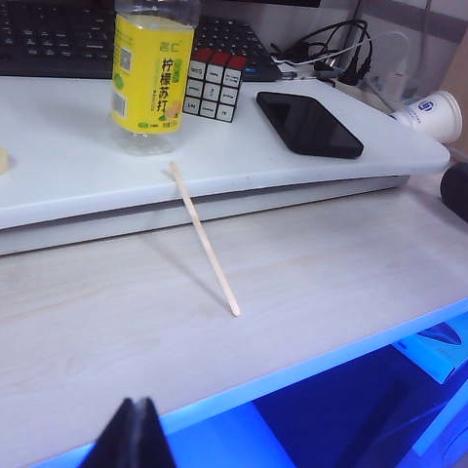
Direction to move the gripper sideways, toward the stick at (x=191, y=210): right.
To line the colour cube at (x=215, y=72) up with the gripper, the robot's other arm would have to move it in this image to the left.
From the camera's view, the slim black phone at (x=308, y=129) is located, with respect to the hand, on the right.
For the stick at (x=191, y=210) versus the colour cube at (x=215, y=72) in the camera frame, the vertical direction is down.
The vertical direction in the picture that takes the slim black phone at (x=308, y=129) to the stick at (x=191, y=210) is down.
